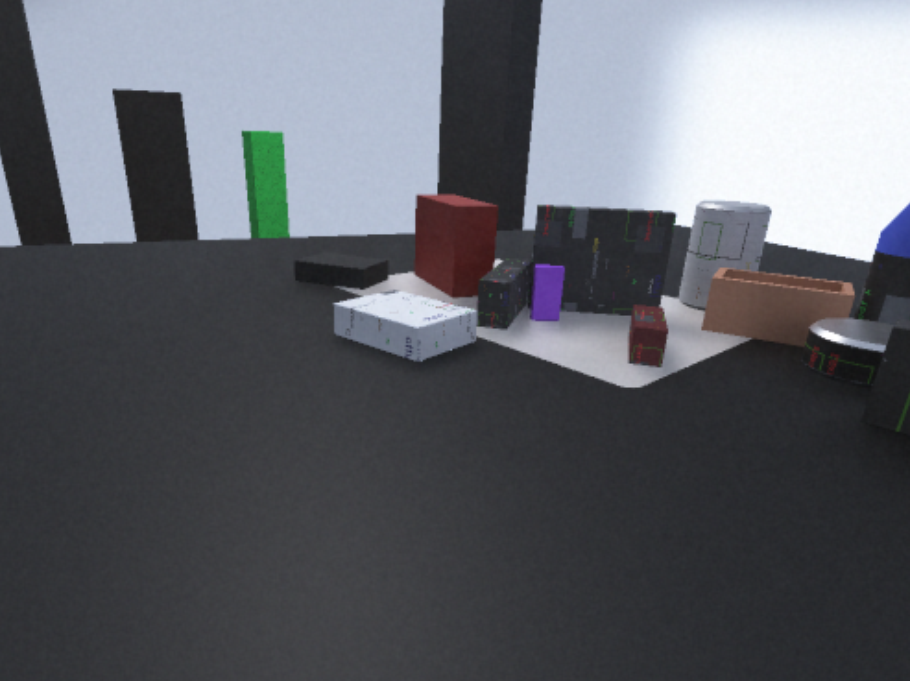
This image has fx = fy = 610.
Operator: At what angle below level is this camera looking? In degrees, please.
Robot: 18 degrees.
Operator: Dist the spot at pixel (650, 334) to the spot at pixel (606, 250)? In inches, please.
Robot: 6 in.
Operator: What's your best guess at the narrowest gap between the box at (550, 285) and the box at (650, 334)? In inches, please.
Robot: 3 in.
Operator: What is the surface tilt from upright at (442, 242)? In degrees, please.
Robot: 0 degrees.
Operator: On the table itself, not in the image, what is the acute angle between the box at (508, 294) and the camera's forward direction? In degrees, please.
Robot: 16 degrees.
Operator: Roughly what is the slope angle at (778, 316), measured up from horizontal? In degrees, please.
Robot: 90 degrees.
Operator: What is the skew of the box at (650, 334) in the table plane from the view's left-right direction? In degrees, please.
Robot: 76 degrees.
